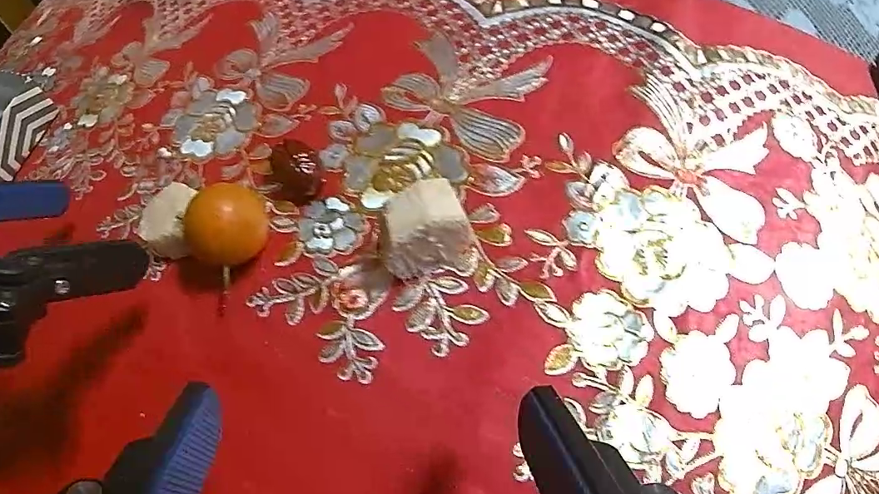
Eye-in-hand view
I want to know how far the tangerine at (225, 225) is from the camera. Use cm.

18.3

how wide would u say the tangerine at (225, 225) is
Use cm.

3.3

